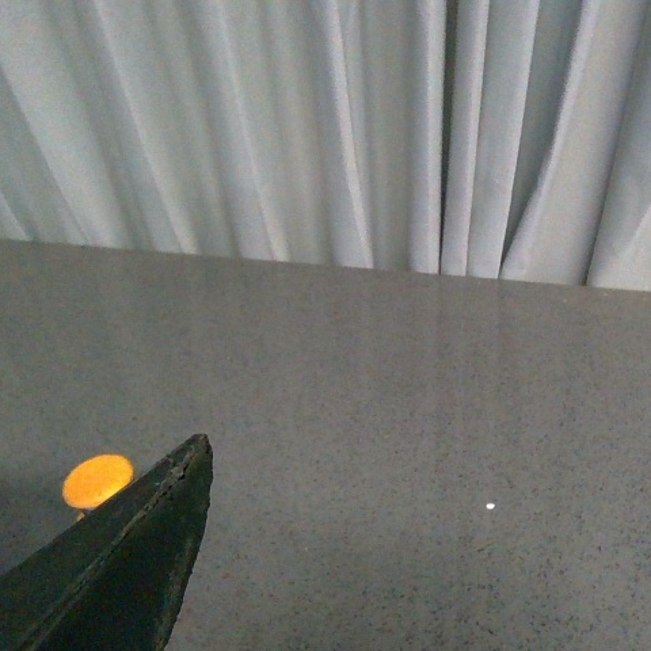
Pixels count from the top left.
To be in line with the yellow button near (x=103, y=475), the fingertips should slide 0.178 meters left.
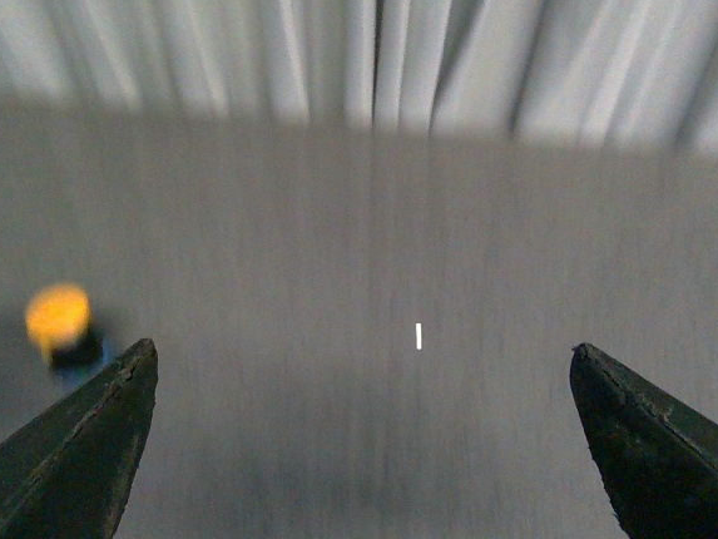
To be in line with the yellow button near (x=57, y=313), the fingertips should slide 0.178 meters left.
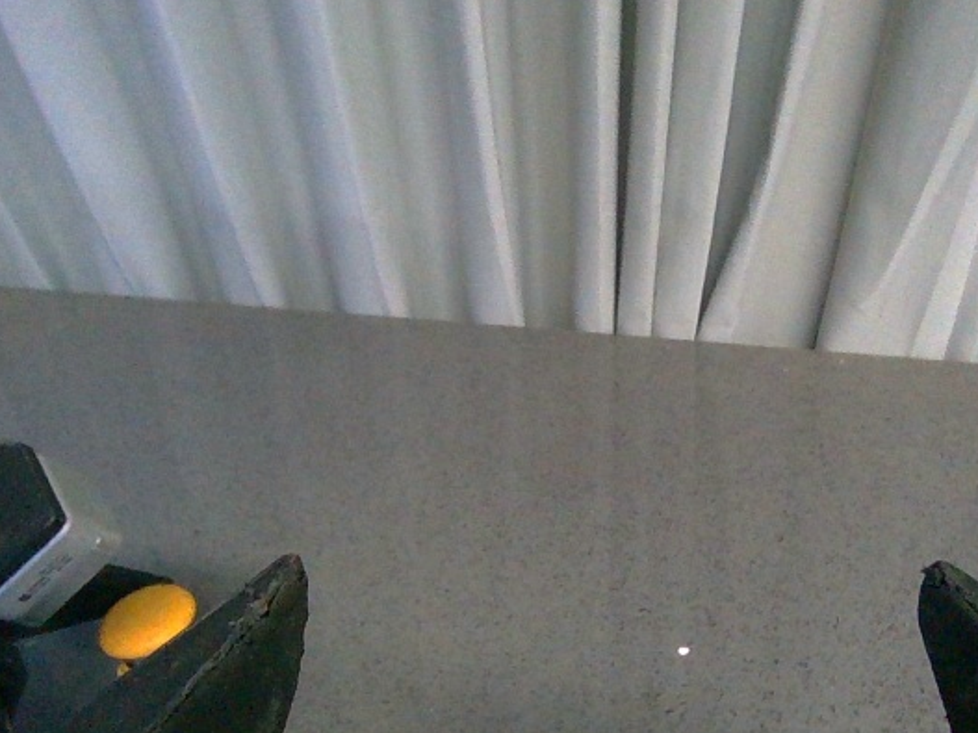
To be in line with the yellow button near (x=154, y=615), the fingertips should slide 0.177 meters left.
